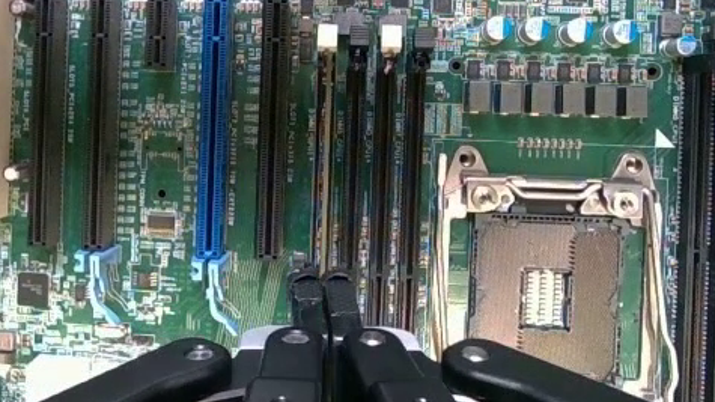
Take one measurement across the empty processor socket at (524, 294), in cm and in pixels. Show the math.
Real size ~ 4.9 cm
Opposite edges: (473, 292), (618, 300)
Apparent size = sqrt((618 - 473)**2 + (300 - 292)**2) = 145 px
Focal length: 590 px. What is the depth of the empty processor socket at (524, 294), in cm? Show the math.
Distance = focal length * real size / apparent size = 590 * 4.9 / 145 = 19.9 cm
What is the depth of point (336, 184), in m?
0.208
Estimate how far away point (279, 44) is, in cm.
20.4
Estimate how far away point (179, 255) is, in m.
0.214
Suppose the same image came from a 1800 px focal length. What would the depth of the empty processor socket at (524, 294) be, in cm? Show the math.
Distance = focal length * real size / apparent size = 1800 * 4.9 / 145 = 60.8 cm
